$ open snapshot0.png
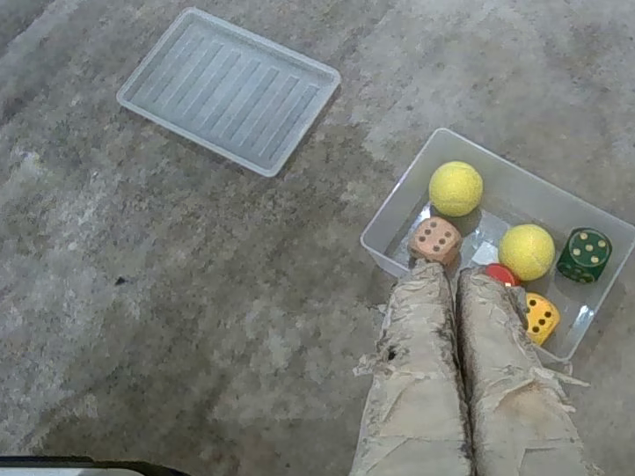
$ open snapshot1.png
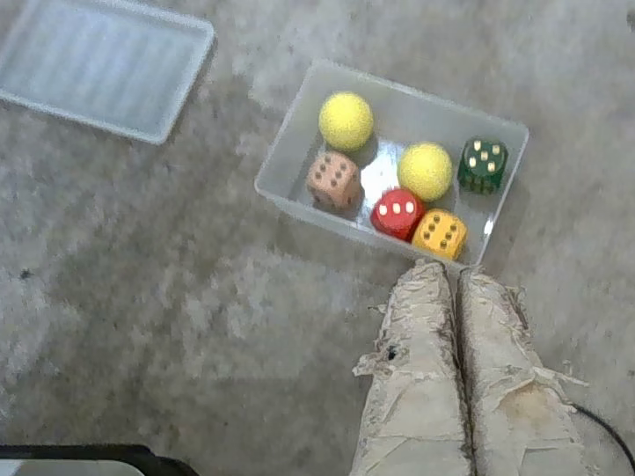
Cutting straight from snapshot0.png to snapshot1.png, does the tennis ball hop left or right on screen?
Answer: left
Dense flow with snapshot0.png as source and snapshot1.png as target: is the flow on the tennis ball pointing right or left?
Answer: left
